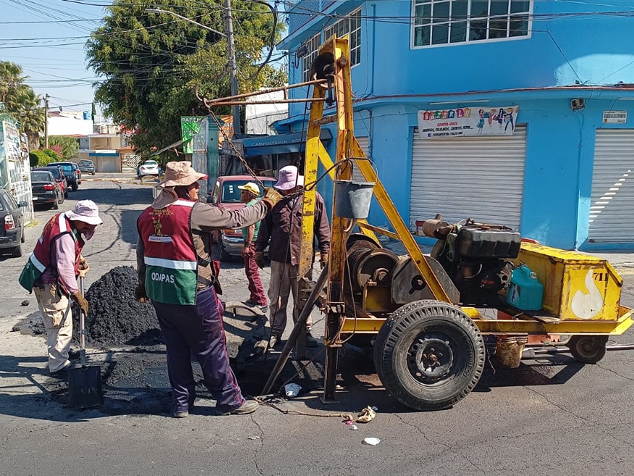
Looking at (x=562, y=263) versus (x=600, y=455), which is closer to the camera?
(x=600, y=455)

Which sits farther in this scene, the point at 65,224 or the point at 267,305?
the point at 267,305

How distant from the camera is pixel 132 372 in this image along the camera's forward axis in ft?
17.5

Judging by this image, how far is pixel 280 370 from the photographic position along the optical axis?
4.92m

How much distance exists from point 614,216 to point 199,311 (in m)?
11.7

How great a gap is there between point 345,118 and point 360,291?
158 cm

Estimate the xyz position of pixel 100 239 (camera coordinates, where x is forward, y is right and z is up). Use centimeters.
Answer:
(1505, -590, -4)

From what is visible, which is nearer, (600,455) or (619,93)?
(600,455)

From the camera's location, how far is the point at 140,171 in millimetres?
46035

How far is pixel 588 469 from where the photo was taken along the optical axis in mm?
3708

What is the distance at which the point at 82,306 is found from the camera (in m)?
5.25

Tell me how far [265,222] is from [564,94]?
841 cm

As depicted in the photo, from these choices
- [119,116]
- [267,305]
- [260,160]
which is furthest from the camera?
[119,116]

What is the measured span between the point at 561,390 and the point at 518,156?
863 centimetres

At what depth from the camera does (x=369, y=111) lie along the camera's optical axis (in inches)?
579

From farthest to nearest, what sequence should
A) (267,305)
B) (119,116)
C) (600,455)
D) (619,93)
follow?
(119,116) > (619,93) > (267,305) > (600,455)

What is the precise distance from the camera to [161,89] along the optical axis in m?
25.4

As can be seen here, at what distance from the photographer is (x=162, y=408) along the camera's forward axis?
4.66 m

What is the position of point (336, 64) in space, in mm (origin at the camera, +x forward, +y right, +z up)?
(4641, 161, 1455)

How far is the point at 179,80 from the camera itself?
24.1 meters

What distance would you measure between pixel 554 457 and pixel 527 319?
58.4 inches

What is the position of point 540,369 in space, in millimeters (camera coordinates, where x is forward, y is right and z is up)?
(5607, 2272, -1329)

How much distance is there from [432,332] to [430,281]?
458 mm
